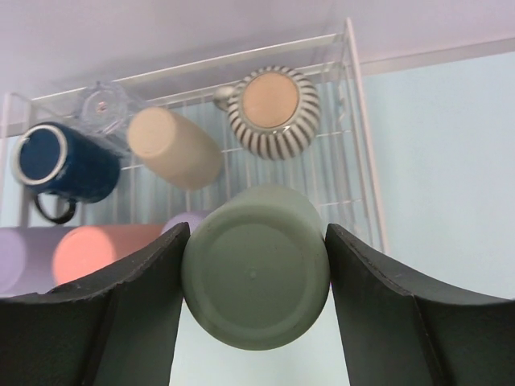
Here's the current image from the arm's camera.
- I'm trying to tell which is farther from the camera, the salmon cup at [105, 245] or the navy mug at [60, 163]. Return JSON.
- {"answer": "navy mug"}
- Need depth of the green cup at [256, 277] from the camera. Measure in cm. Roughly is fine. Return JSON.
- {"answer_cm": 12}
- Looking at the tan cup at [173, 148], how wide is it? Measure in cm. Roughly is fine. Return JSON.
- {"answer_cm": 6}
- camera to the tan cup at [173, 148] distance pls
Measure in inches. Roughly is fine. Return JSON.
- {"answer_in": 12}
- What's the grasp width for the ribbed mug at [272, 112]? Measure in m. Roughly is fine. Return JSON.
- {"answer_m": 0.09}
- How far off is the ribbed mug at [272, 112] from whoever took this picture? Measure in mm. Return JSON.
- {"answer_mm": 310}
